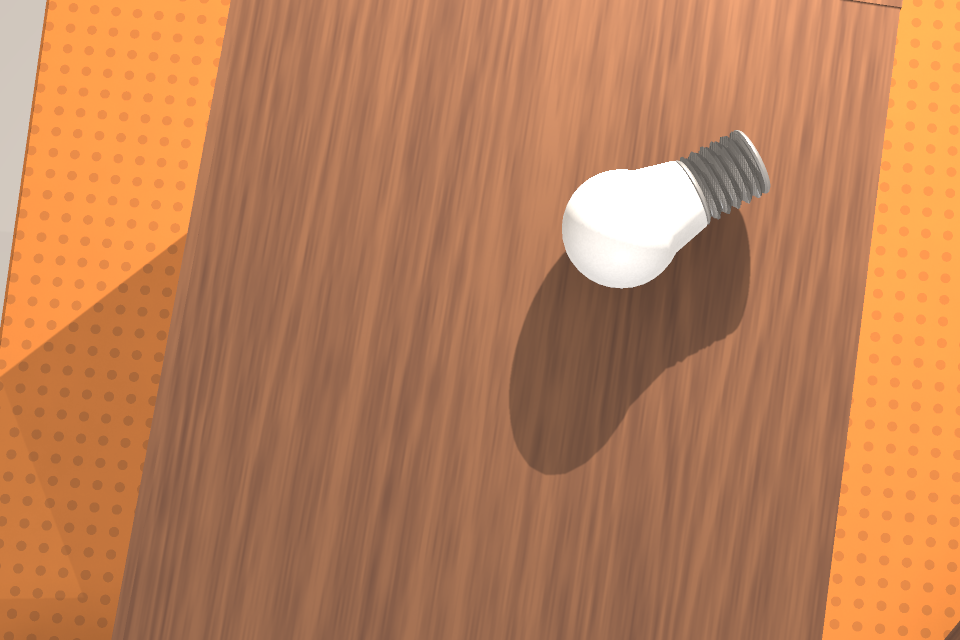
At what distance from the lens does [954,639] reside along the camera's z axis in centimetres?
104.6

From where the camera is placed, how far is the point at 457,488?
78.2 centimetres

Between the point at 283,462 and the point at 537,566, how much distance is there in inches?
3.81

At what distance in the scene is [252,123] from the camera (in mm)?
808

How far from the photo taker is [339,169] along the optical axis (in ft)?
2.64

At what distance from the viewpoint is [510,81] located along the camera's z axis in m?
0.81

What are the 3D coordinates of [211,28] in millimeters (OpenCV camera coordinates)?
(-138, -150, 1143)

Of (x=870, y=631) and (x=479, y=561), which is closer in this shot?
(x=479, y=561)

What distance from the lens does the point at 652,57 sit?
0.81 m

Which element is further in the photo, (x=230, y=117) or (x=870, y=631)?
(x=870, y=631)

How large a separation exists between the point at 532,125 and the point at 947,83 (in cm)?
39.8

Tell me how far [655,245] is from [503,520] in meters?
0.11

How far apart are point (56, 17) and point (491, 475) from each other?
1.554 feet

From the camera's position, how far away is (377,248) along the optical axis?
2.621 ft

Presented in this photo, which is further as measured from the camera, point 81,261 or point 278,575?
point 81,261

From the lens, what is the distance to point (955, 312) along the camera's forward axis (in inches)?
43.80

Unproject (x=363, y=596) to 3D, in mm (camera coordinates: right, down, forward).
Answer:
(-41, 96, 774)

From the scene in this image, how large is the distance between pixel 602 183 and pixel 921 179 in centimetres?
40.3

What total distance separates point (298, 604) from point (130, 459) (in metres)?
0.34

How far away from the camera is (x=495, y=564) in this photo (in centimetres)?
77.6

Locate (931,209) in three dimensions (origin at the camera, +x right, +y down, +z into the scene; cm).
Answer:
(22.9, -5.6, 112.3)
